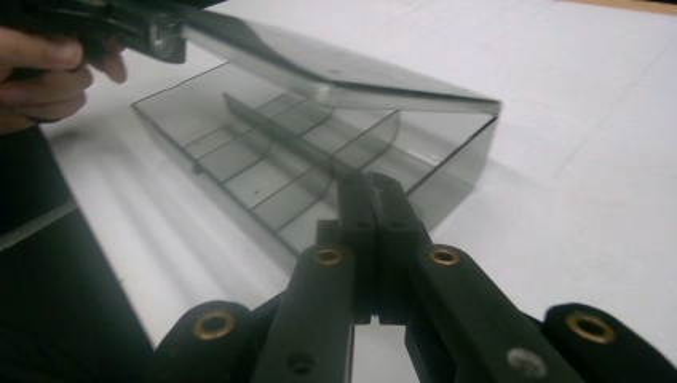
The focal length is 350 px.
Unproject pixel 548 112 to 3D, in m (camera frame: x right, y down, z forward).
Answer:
(0.149, -0.056, 0.244)

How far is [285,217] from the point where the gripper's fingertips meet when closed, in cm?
9.3

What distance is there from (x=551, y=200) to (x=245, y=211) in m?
0.171

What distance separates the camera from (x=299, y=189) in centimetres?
21.1

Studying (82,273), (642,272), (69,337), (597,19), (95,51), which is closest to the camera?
(642,272)

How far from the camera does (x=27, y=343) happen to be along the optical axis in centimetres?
25.9

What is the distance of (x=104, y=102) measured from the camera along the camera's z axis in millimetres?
324

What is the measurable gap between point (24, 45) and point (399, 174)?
0.227 meters

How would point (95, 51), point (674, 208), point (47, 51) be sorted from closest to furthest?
point (674, 208)
point (47, 51)
point (95, 51)

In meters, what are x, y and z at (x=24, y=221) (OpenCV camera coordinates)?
(-1.052, 0.100, 1.158)

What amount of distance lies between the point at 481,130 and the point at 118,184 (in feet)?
0.755

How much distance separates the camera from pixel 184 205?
0.213 m

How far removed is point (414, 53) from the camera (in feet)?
1.081

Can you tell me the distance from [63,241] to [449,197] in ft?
1.176

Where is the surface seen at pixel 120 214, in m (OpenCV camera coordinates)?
(-0.135, 0.015, 0.214)

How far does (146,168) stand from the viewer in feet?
0.801

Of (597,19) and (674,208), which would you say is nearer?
(674,208)

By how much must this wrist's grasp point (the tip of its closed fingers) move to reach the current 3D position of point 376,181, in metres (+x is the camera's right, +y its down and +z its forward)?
(0.003, -0.010, -0.007)

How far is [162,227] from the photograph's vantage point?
0.202 m

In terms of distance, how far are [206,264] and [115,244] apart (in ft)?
0.202

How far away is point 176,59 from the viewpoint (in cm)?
20.4

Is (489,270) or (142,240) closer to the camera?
(489,270)

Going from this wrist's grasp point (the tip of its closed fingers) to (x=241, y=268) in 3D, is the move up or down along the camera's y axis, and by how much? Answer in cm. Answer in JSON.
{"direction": "down", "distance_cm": 3.3}

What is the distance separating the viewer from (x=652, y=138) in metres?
0.215

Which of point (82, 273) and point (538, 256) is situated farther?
point (82, 273)

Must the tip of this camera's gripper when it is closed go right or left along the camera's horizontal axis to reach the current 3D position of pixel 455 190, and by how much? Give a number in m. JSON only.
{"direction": "right", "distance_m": 0.055}

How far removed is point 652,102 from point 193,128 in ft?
1.089
